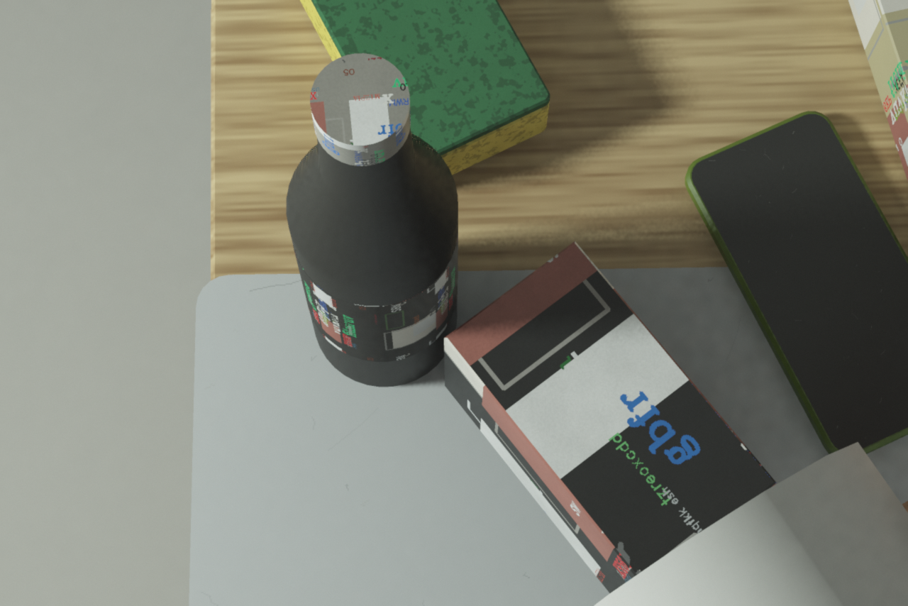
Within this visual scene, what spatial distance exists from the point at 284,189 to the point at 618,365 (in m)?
0.181

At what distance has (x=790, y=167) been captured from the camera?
801 millimetres

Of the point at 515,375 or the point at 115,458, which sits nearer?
the point at 515,375

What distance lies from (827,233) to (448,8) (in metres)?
0.184

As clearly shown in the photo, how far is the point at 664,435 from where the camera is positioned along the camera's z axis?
700 millimetres

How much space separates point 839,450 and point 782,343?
387 mm

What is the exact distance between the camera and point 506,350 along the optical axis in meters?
0.709

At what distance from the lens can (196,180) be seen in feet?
5.698

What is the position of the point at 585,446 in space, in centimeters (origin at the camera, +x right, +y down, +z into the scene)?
(4.9, 5.3, 69.9)

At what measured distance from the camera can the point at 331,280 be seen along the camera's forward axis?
2.145 ft

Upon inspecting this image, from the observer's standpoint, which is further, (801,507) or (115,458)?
(115,458)

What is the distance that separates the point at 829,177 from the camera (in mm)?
800

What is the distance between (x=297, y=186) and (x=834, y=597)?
316 mm

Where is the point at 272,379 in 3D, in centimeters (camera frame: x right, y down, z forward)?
(-7.5, 3.2, 78.2)

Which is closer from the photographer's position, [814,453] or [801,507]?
[801,507]

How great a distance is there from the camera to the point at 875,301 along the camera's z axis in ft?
2.572

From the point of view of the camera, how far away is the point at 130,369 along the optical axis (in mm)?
1684

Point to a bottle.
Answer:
(374,228)
